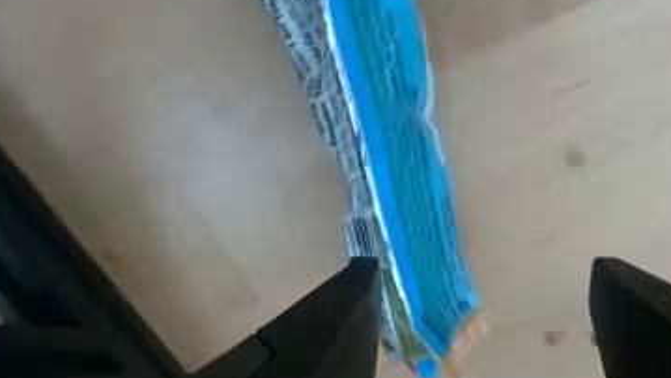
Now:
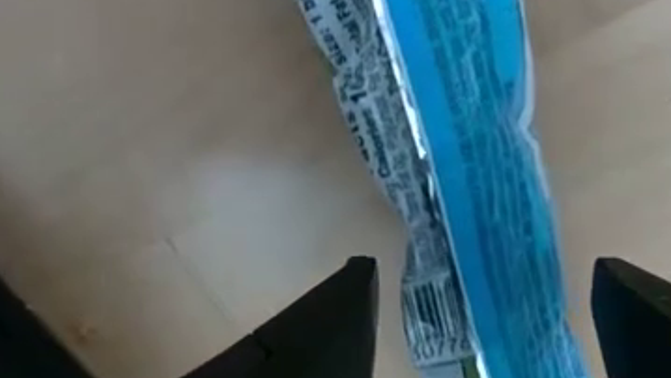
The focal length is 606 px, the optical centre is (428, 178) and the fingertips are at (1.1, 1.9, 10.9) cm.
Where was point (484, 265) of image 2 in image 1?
[398, 207]
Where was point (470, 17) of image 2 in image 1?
[389, 47]
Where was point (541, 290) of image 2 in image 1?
[438, 225]
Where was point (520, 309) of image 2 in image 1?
[423, 238]
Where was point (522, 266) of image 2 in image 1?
[425, 207]
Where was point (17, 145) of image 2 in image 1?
[75, 121]
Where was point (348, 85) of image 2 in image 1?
[312, 86]
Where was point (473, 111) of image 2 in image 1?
[390, 106]
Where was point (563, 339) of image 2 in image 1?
[456, 263]
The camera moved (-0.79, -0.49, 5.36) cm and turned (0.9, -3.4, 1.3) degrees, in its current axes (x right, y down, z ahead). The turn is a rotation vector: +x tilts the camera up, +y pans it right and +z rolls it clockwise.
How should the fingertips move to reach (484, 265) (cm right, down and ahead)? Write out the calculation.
Match in image 1: (398, 207)
Lens distortion: small
With the camera's turn undone = (398, 207) rotated by (-0.9, 3.4, -1.3) degrees = (435, 217)
Shift in x = 435 - 484 = -49 px
Pixels from centre = 435 - 428 = 7 px
Depth = (focal length * move right - pixels from centre * move ahead) / shift = (606 * (-0.79) - 7 * 5.36) / (-49) = (-478.74 - 37.52) / (-49) = -516.26 / (-49) = 10.5 cm
Right of the camera = (x - centre x) * depth / focal length = (484 - 428) * 10.5 / 606 = 1.0 cm
Down from the camera = (y - centre y) * depth / focal length = (265 - 178) * 10.5 / 606 = 1.5 cm
From the fingertips = (right, down, depth) - fingertips = (1.0, 1.5, 10.5) - (1.1, 1.9, 10.9) = (-0.1, -0.4, -0.4) cm
Between the fingers? yes
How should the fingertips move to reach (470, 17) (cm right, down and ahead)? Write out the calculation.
Match in image 1: (389, 47)
Lens distortion: small
With the camera's turn undone = (389, 47) rotated by (-0.9, 3.4, -1.3) degrees = (422, 58)
Shift in x = 422 - 470 = -48 px
Pixels from centre = 422 - 428 = -6 px
Depth = (focal length * move right - pixels from centre * move ahead) / shift = (606 * (-0.79) - (-6) * 5.36) / (-48) = (-478.74 - (-32.16)) / (-48) = -446.58 / (-48) = 9.3 cm
Right of the camera = (x - centre x) * depth / focal length = (470 - 428) * 9.3 / 606 = 0.6 cm
Down from the camera = (y - centre y) * depth / focal length = (17 - 178) * 9.3 / 606 = -2.5 cm
From the fingertips = (right, down, depth) - fingertips = (0.6, -2.5, 9.3) - (1.1, 1.9, 10.9) = (-0.5, -4.4, -1.6) cm
Between the fingers? no
